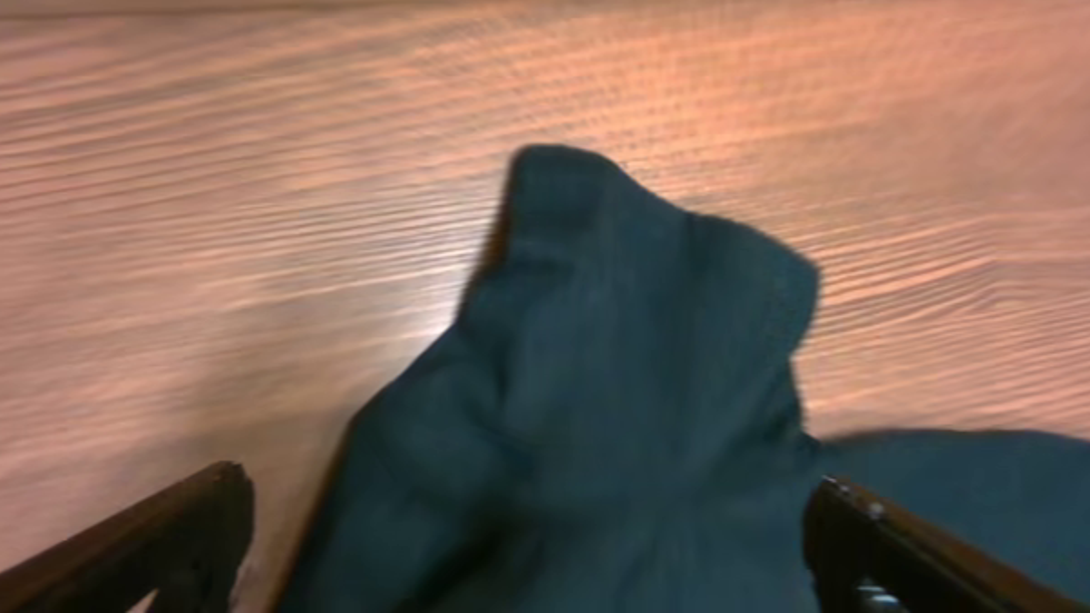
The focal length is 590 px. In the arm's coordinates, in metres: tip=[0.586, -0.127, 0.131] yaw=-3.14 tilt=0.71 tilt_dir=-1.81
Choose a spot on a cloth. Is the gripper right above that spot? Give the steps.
Cloth: at (581, 468)
Where the gripper would land: (459, 455)
Offset right in the image ≈ 0.045 m
Offset up in the image ≈ -0.004 m
Image right, in the arm's axes = (cos(yaw), sin(yaw)) = (cos(-3.14), sin(-3.14)) = (-1.000, -0.002)
Image up, in the arm's axes = (-sin(yaw), cos(yaw)) = (0.002, -1.000)
Move = offset right · image right + offset up · image up = 0.045 · (-1.000, -0.002) + (-0.004) · (0.002, -1.000) = (-0.045, 0.004) m
New position = tip + move = (0.586, -0.127) + (-0.045, 0.004) = (0.541, -0.123) m
Distance to move = √((-0.045)² + 0.004²) = 0.045 m
Lined up (within 0.02 m)? 0.045 ≥ 0.02, so no
